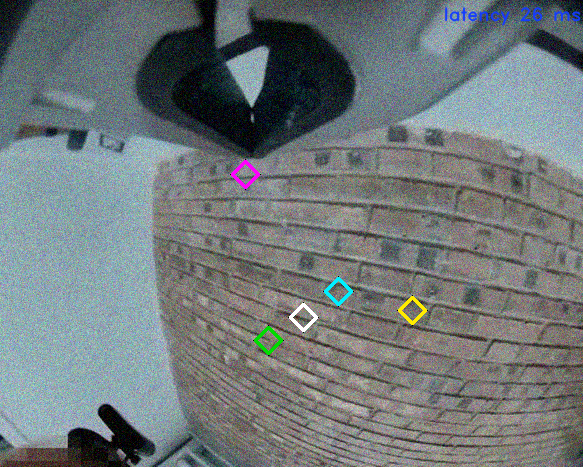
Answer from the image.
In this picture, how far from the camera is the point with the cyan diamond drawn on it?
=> 0.397 metres
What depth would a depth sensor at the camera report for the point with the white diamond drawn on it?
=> 0.434 metres
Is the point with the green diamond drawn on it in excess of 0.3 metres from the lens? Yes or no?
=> Yes
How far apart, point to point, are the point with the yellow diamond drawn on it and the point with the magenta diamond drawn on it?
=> 0.523 metres
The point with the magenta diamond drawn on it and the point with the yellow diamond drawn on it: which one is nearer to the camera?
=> The point with the yellow diamond drawn on it
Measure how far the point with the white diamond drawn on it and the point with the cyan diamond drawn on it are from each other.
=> 0.118 metres
